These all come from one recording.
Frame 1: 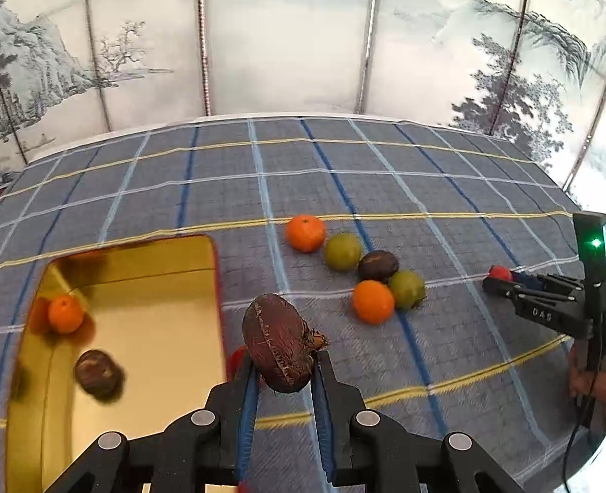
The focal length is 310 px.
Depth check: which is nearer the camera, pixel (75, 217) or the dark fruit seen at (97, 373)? The dark fruit seen at (97, 373)
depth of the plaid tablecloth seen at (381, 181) 44 centimetres
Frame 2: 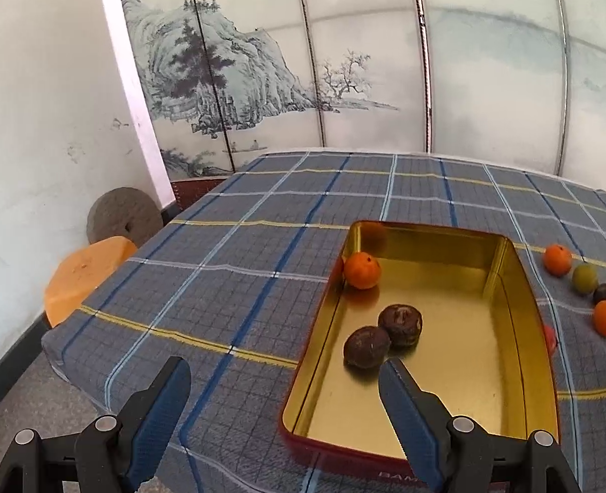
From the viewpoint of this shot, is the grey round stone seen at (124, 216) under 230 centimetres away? Yep
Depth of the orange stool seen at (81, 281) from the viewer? 67 centimetres
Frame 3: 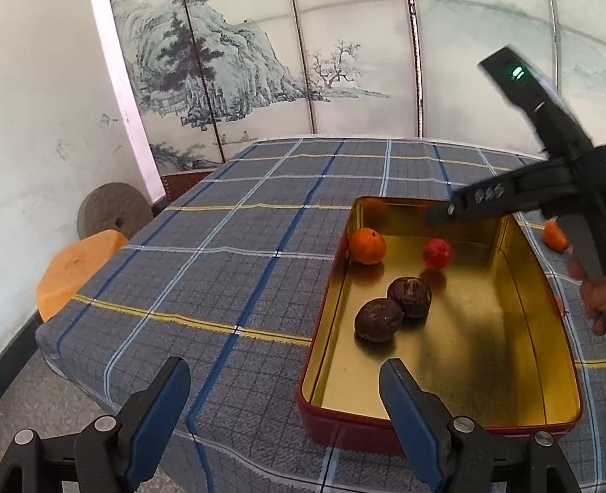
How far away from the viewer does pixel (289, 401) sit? 19 centimetres
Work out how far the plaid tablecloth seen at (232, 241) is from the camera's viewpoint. 36 centimetres
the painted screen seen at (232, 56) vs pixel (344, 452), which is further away The painted screen seen at (232, 56)
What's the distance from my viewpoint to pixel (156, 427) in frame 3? 7 centimetres
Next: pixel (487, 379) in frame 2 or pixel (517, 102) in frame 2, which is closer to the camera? Pixel (487, 379) in frame 2
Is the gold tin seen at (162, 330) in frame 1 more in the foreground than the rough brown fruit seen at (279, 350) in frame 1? Nope
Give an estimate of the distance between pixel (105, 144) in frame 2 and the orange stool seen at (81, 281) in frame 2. 104 centimetres
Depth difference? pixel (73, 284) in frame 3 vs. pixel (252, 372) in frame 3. 40 centimetres
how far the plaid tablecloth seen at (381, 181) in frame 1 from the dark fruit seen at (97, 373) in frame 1 42 centimetres
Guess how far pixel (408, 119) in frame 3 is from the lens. 95 centimetres
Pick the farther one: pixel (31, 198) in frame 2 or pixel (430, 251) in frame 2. Pixel (31, 198) in frame 2
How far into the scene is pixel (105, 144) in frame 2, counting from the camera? 134 centimetres
